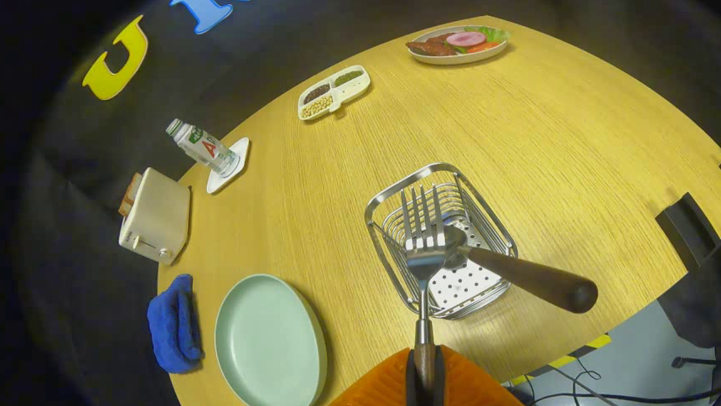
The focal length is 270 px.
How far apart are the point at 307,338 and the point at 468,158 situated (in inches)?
11.42

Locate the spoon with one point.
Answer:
[530,274]

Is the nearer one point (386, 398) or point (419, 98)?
point (386, 398)

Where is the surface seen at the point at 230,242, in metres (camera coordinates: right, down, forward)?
(-0.234, 0.067, 0.444)

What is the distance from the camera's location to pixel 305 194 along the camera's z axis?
0.401 m

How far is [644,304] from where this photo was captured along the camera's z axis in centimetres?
11.6

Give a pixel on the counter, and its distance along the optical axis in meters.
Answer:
[556, 149], 0.244 meters

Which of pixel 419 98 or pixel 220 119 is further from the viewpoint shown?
pixel 220 119

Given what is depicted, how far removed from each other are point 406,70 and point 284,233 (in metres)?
0.420

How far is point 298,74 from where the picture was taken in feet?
2.244

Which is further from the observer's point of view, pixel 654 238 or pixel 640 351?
pixel 640 351

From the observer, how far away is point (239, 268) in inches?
15.44

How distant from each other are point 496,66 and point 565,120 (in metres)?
0.205

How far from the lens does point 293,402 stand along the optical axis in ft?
0.728

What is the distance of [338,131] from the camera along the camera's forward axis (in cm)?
45.8

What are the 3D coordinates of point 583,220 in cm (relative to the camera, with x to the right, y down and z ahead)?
(19.8, 1.0, 18.7)

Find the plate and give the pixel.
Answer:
(270, 347)

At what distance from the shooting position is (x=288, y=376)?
0.245 meters

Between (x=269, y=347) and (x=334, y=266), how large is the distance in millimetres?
145

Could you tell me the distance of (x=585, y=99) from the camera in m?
0.264

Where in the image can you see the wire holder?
(466, 280)
